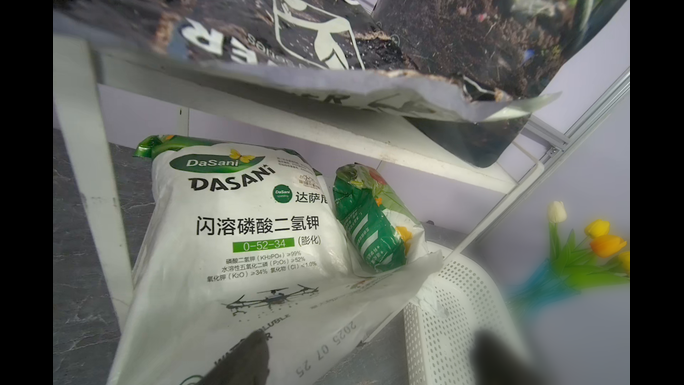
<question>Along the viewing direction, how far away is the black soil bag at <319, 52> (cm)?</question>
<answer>12.3 cm.</answer>
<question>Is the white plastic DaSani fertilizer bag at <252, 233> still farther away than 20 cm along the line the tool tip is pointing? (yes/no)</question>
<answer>No.</answer>
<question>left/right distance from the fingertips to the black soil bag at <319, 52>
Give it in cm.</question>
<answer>2.5 cm left.</answer>
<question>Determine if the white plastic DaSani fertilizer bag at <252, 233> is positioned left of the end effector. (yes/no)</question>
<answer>Yes.</answer>
